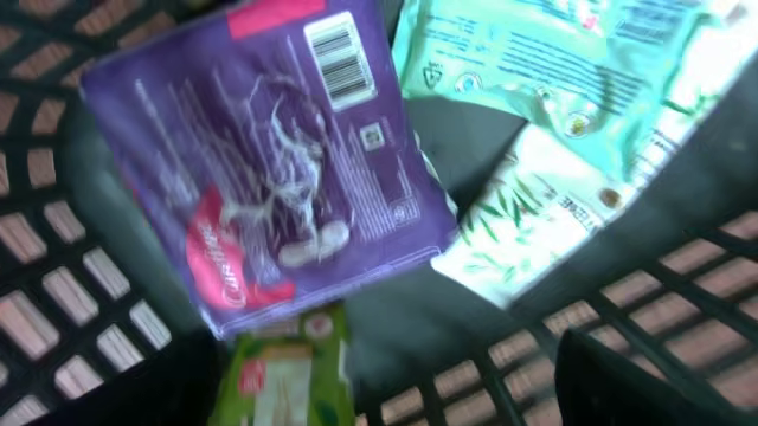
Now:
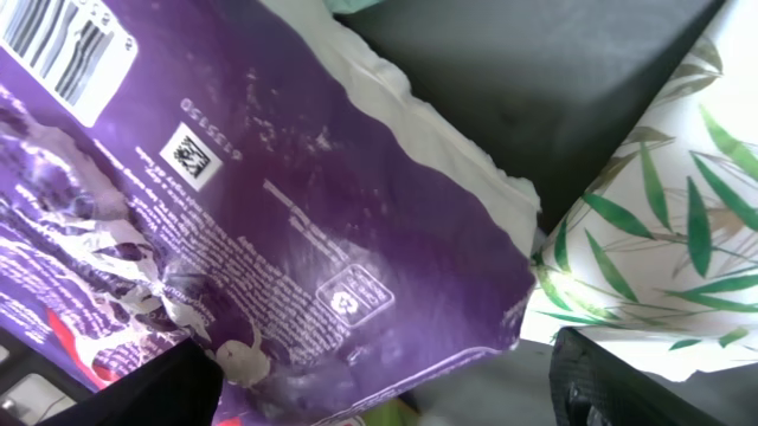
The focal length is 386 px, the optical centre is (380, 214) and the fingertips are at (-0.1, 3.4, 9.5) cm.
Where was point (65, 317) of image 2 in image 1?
[225, 190]
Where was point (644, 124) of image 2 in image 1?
[496, 177]
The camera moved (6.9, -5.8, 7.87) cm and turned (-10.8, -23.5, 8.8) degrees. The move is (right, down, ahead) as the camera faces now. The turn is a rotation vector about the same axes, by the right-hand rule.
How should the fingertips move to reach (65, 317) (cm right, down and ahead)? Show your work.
In image 1: (225, 190)
Lens distortion: small
Without the rotation = (225, 190) rotated by (10.8, 23.5, -8.8) degrees = (382, 130)
Disparity in x = 382 - 65 = 317 px
Pixels from centre = 382 - 380 = 2 px
Depth = (focal length * move right - pixels from centre * move ahead) / disparity = (386 * 6.9 - 2 * 7.87) / 317 = (2663.4 - 15.74) / 317 = 2647.66 / 317 = 8.4 cm
Right of the camera = (x - centre x) * depth / focal length = (65 - 380) * 8.4 / 386 = -6.9 cm
Down from the camera = (y - centre y) * depth / focal length = (317 - 214) * 8.4 / 386 = 2.2 cm
From the fingertips = (right, down, depth) - fingertips = (-6.9, 2.2, 8.4) - (-0.1, 3.4, 9.5) = (-6.8, -1.2, -1.1) cm
Is that point where the fingertips would close? no
